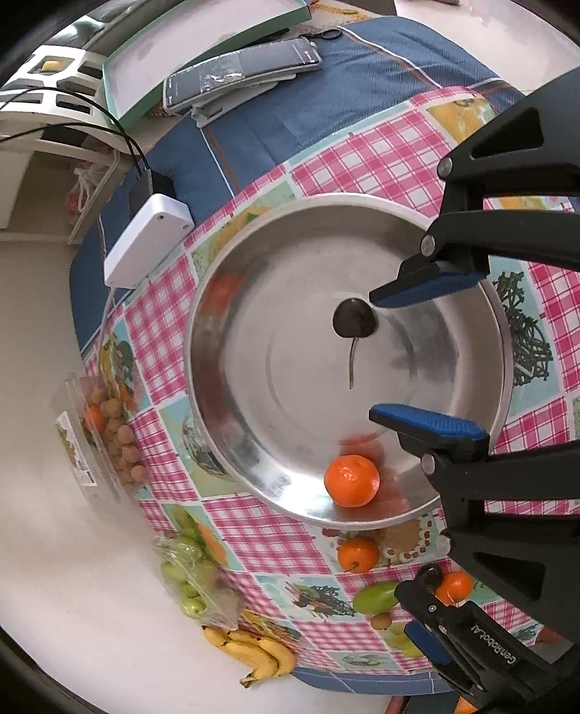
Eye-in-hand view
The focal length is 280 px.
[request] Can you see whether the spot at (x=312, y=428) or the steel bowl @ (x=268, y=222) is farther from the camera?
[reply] spot at (x=312, y=428)
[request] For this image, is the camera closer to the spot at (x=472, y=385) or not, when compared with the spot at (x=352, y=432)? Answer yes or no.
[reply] Yes
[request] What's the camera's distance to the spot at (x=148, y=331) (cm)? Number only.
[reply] 26.1
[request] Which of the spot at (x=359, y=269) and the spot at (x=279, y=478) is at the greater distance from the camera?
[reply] spot at (x=279, y=478)
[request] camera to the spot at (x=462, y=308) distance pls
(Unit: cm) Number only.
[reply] 14.6
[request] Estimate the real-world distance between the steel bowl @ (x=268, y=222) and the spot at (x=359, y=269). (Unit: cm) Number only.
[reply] 6.8
